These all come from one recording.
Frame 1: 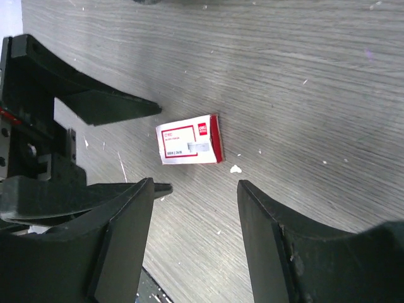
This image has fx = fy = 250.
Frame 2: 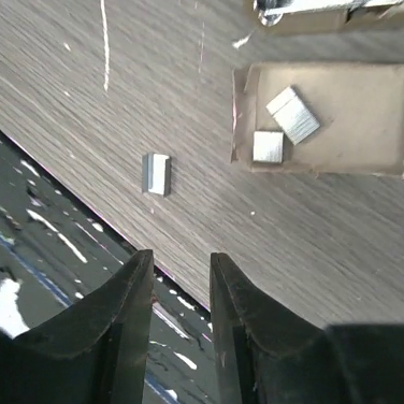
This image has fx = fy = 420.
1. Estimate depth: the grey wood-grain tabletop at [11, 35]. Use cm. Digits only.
22.7
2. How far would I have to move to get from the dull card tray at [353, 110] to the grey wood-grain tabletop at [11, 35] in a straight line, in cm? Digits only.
18.2
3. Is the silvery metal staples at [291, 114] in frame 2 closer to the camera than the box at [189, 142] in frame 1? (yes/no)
yes
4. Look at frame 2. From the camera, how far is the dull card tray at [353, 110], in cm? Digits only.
15.5
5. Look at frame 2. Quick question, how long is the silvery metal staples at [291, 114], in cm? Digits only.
2.0
